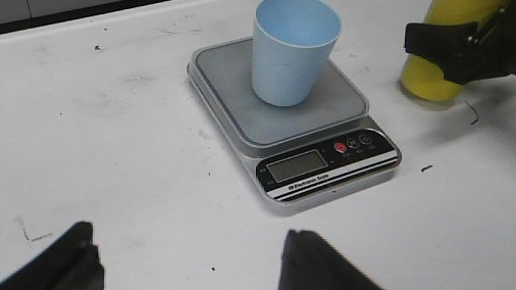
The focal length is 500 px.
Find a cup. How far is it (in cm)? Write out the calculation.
Pixel: (297, 28)
Endpoints: (253, 48), (331, 51)
Apparent size = sqrt((331 - 253)^2 + (51 - 48)^2) = 78 px
Real size ≈ 6.6 cm
Depth = focal length * real size / apparent size = 500 * 6.6 / 78 = 42.3 cm
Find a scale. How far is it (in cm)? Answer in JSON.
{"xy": [308, 153], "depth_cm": 46.3}
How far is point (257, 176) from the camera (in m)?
0.442
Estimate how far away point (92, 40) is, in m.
0.584
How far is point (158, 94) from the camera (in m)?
0.534
